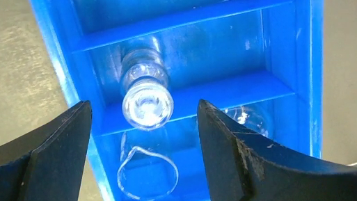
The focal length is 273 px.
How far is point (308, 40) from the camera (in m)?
0.210
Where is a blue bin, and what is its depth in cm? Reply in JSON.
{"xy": [55, 38], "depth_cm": 19.1}
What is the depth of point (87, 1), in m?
0.261
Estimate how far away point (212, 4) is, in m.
0.263
